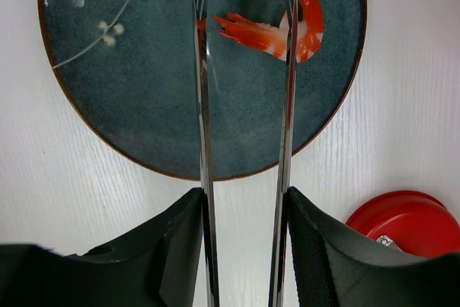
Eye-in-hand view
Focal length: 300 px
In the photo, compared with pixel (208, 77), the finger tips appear lower.
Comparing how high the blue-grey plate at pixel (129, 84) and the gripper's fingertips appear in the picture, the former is higher.
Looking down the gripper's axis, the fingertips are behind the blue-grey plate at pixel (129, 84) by 0.097m.
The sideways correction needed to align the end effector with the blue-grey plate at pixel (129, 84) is 0.084m to the left.
